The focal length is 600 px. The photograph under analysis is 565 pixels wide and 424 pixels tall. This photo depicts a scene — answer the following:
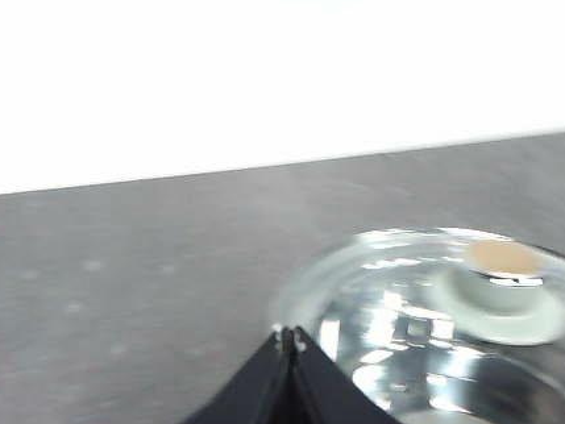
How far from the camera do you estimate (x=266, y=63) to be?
801 millimetres

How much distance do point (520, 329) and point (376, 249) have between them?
0.133 meters

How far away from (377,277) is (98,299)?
0.306 meters

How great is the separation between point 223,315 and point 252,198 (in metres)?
0.229

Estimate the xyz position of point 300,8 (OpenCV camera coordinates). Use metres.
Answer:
(0.024, -0.261, 0.774)

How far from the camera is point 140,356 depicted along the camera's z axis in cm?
51.8

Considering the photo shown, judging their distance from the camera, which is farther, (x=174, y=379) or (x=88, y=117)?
(x=88, y=117)

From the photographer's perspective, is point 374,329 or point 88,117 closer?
point 374,329

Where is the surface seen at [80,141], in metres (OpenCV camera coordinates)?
(-0.261, -0.091, 0.783)

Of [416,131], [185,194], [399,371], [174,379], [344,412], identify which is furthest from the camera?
[416,131]

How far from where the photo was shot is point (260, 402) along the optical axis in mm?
94

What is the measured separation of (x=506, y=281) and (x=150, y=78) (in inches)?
23.19

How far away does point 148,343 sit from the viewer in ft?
1.744

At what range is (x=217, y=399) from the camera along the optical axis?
0.315 ft

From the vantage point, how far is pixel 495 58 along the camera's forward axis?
88.9 cm

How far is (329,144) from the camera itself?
88.8cm

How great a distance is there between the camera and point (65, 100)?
0.752 metres

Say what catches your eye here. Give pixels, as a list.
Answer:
- lid (490, 344)
